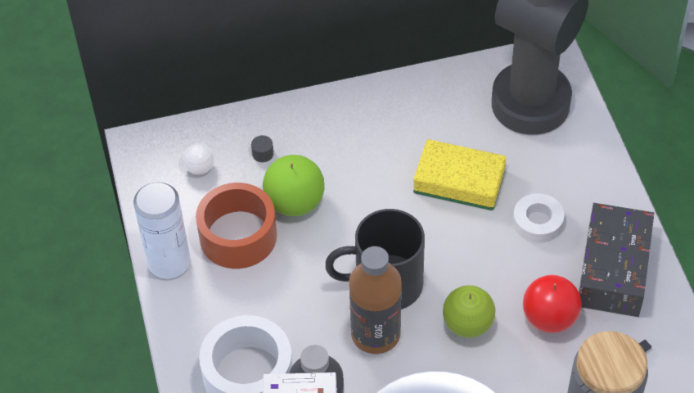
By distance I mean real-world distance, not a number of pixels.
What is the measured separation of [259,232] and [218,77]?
1.104 feet

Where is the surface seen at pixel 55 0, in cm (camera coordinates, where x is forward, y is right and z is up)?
(336.1, -64.7, 43.4)

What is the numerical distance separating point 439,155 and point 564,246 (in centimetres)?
19.4

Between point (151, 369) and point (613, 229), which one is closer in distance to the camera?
point (613, 229)

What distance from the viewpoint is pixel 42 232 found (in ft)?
9.811

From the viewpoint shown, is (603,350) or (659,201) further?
(659,201)

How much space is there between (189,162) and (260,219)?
0.117 meters

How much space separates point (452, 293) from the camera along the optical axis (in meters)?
1.768

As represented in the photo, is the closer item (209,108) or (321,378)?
(321,378)

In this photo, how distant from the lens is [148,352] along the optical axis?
2823mm

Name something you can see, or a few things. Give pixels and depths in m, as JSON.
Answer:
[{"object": "bottle", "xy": [375, 302], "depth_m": 1.688}, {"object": "mug", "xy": [398, 245], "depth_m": 1.835}]

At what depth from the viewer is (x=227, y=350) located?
177.5cm

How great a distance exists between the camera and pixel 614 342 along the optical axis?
162.4 cm

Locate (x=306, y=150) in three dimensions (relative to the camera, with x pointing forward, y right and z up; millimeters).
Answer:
(1960, -52, 60)

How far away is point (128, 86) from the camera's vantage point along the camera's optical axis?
205.1 cm

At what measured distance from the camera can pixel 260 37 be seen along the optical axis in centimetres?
204.0

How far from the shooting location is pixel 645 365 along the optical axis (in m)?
1.607

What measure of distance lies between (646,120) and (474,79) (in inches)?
46.68
